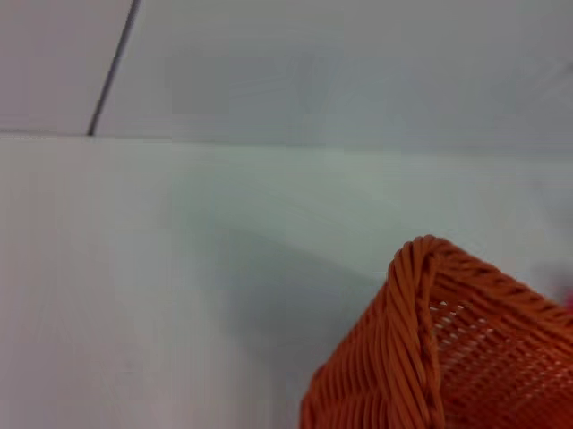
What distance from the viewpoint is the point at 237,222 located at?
372 mm

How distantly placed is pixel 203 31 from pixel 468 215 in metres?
0.307

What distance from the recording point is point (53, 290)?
0.291 m

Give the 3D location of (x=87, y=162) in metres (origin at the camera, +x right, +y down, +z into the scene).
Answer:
(-0.121, -0.034, 0.344)

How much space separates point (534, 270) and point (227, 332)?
1.044 ft

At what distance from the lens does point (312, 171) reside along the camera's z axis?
433mm

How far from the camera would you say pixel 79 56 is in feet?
0.945

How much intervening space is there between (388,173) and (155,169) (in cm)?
20.9

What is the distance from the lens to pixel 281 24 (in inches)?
12.34

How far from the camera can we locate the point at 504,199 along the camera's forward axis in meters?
0.539

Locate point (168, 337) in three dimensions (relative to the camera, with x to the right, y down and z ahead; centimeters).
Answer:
(-6.2, 6.8, 30.6)

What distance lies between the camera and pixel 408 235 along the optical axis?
0.445 meters

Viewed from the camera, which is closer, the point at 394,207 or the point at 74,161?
the point at 74,161

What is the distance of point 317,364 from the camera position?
0.339 meters

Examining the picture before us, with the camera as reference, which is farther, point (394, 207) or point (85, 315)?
point (394, 207)

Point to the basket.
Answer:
[421,357]

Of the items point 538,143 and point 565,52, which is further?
point 538,143

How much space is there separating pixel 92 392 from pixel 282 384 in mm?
107
